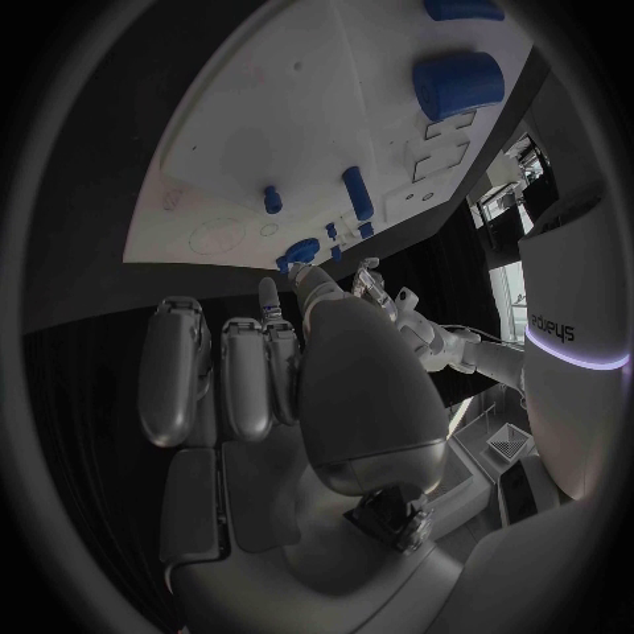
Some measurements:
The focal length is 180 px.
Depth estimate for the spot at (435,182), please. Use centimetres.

19.8 centimetres

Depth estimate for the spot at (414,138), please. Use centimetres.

12.3 centimetres

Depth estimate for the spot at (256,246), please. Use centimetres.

23.1 centimetres

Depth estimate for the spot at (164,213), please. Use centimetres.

10.3 centimetres

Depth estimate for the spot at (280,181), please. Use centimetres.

12.0 centimetres

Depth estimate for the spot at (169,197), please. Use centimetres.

9.4 centimetres

